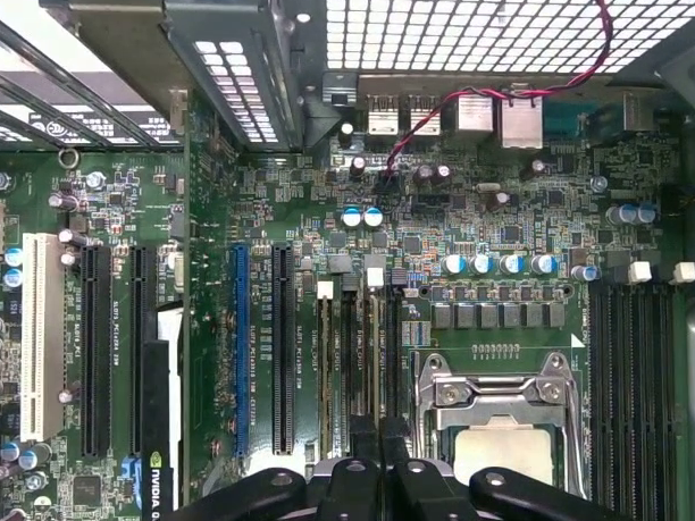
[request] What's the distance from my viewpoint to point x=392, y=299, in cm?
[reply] About 19.8 cm.
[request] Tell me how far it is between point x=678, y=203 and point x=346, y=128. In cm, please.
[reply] roughly 15.9 cm
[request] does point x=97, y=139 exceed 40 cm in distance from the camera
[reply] No.
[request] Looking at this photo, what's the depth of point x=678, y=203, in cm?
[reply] Its depth is about 20.9 cm.
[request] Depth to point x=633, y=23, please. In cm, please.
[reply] I'd estimate 13.8 cm.
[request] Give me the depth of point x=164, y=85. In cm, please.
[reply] 13.1 cm from the camera.
